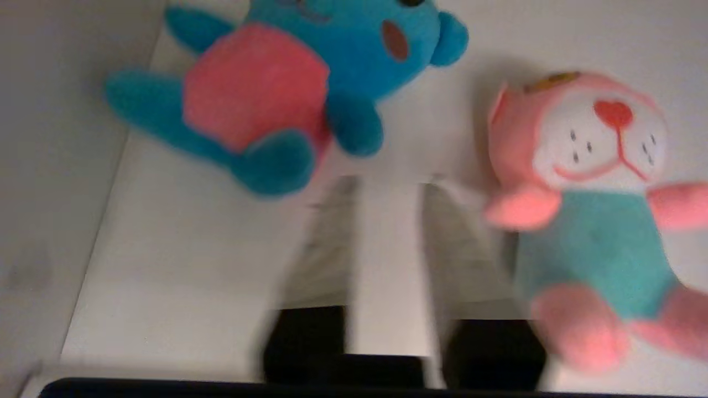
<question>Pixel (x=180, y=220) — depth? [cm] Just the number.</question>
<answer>22.6</answer>
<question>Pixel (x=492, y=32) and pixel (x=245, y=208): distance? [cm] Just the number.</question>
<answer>25.9</answer>
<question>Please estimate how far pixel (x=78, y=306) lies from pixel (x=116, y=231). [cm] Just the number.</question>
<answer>4.4</answer>
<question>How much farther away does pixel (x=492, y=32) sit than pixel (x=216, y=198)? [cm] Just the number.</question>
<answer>8.1</answer>
